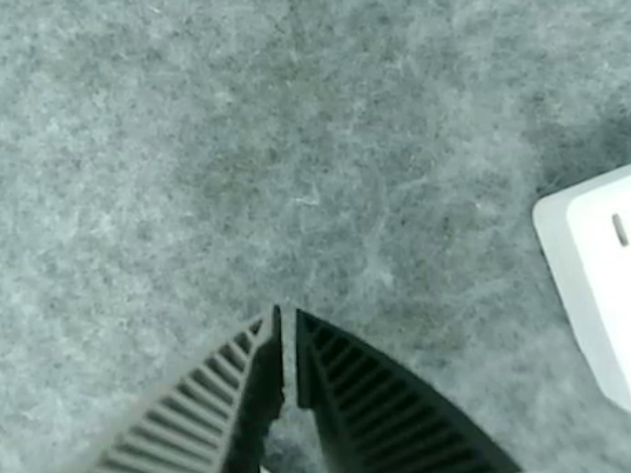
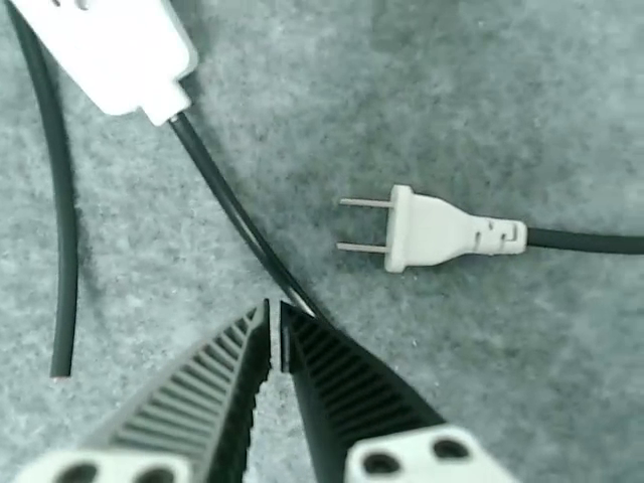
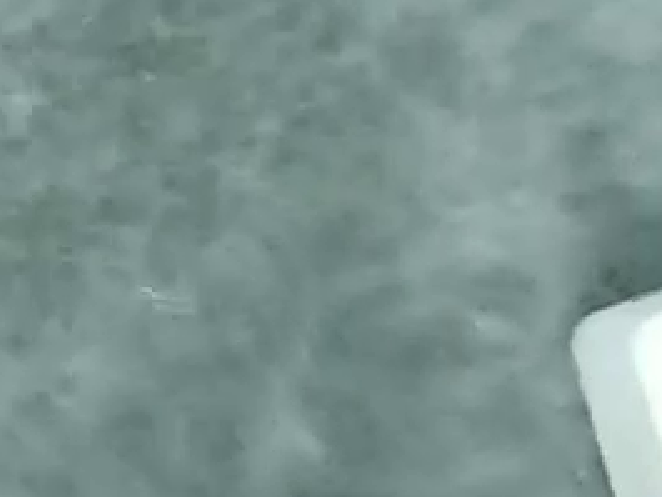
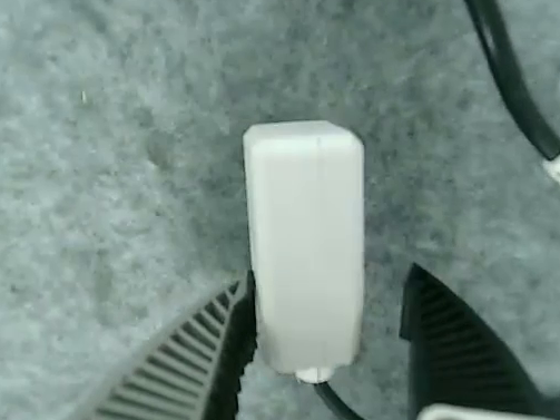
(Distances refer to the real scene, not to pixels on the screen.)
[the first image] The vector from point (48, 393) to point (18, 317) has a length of 19 millimetres.
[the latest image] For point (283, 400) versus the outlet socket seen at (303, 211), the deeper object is point (283, 400).
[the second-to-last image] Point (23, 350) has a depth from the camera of 142 millimetres.
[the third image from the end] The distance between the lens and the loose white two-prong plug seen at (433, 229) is 125 millimetres.
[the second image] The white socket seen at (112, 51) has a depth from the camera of 113 millimetres.
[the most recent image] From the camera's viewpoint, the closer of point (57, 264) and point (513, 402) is point (513, 402).
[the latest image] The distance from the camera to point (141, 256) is 129 millimetres.
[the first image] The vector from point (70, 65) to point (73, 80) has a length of 3 millimetres.
